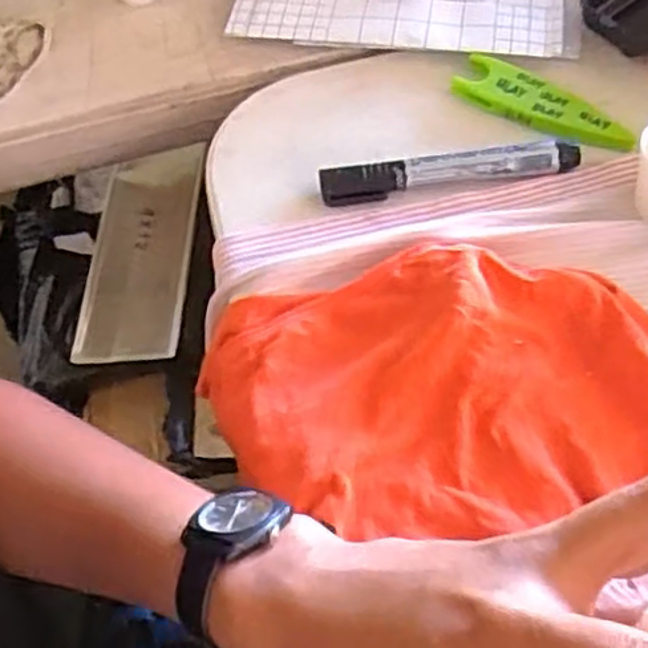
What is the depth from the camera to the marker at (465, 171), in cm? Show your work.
Edge pixels: (319, 188), (581, 154)
Real size across the line of sight ≈ 13.6 cm
Size in pixels = √((581 - 319)² + (188 - 154)²) = 264 px
Focal length ≈ 790 px
Depth = focal length × real size / size in pixels = 790 × 13.6 / 264 = 40.7 cm
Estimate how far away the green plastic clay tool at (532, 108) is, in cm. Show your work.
Edge pixels: (455, 75), (631, 151)
Real size across the line of sight ≈ 10.6 cm
Size in pixels = √((631 - 455)² + (151 - 75)²) = 192 px
Depth = focal length × real size / size in pixels = 790 × 10.6 / 192 = 43.6 cm
